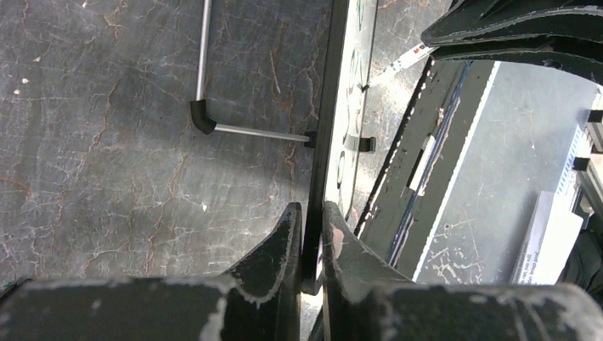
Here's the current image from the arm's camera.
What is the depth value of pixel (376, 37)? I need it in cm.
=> About 35.6 cm.
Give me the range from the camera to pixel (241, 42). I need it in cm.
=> About 27.6 cm.
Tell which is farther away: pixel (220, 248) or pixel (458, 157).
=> Pixel (458, 157).
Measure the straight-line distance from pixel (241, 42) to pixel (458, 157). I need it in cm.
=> About 32.2 cm.
